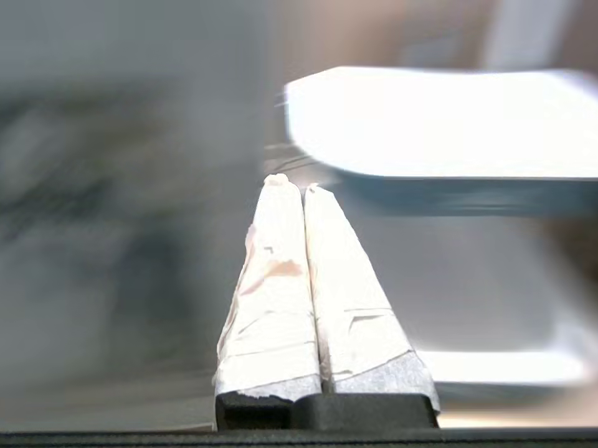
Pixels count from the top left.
Given the point at (474, 319) and the point at (440, 147), the farther one from the lens is the point at (474, 319).
The distance from the camera to the point at (321, 113) is 20 inches.
The z-distance from the camera to the point at (530, 304) is 22 inches.
